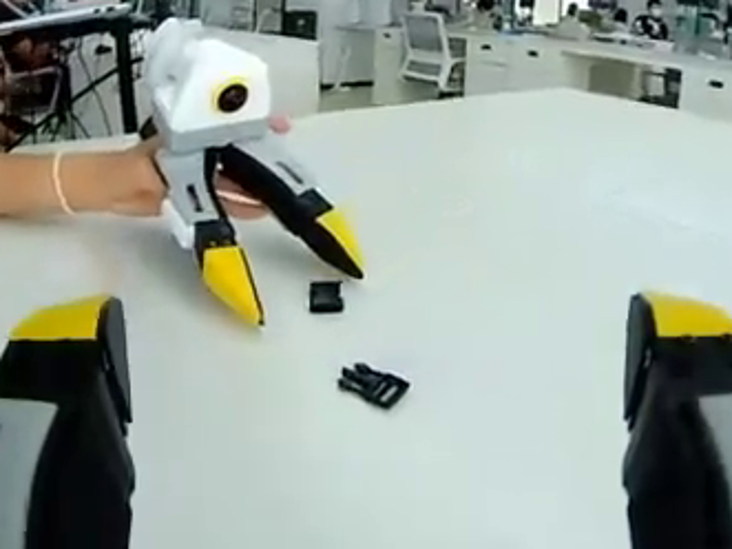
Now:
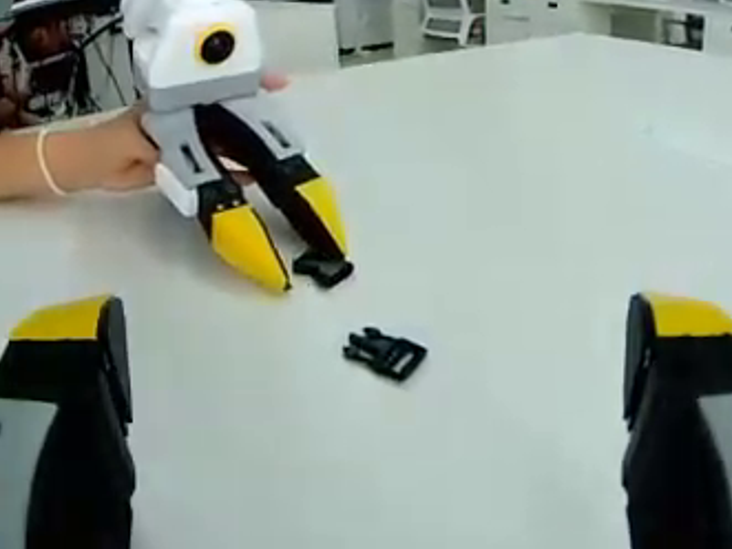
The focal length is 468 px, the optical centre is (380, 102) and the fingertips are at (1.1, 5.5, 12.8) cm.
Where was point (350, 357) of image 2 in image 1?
[343, 387]
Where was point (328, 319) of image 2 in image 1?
[317, 355]
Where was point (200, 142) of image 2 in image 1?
[204, 183]
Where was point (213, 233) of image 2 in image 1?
[204, 268]
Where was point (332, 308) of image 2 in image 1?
[322, 345]
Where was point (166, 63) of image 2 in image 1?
[187, 109]
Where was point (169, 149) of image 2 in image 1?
[176, 187]
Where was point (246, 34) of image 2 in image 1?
[259, 86]
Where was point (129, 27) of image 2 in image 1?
[150, 73]
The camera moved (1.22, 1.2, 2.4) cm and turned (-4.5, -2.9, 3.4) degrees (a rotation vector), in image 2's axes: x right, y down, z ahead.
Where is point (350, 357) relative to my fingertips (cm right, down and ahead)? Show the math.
In image 1: (343, 387)
Lens distortion: large, but it has little effect on this depth
Without the rotation = (343, 387) rotated by (4.5, 2.9, -3.4) degrees = (383, 339)
Shift in x = 383 − 350 = 33 px
Pixels from centre = 383 − 380 = 3 px
Depth = (focal length × move right − pixels from centre × move ahead) ÷ shift = (468 × 1.22 − 3 × 2.4) ÷ 33 = (570.96 − 7.2) ÷ 33 = 563.76 ÷ 33 = 17.1 cm
Right of the camera ≈ -1.2 cm
Down from the camera ≈ 10.4 cm
From the fingertips = (right, down, depth) − fingertips = (-1.2, 10.4, 17.1) − (1.1, 5.5, 12.8) = (-2.3, 4.9, 4.3) cm
Between the fingers? no
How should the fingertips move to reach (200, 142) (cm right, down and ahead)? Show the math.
In image 1: (204, 183)
Lens distortion: small
Without the rotation = (204, 183) rotated by (4.5, 2.9, -3.4) degrees = (236, 154)
Shift in x = 236 − 200 = 36 px
Pixels from centre = 236 − 380 = -144 px
Depth = (focal length × move right − pixels from centre × move ahead) ÷ shift = (468 × 1.22 − (-144) × 2.4) ÷ 36 = (570.96 − (-345.6)) ÷ 36 = 916.56 ÷ 36 = 25.5 cm
Right of the camera ≈ -10.4 cm
Down from the camera ≈ 2.3 cm
From the fingertips = (right, down, depth) − fingertips = (-10.4, 2.3, 25.5) − (1.1, 5.5, 12.8) = (-11.5, -3.2, 12.7) cm
Between the fingers? no
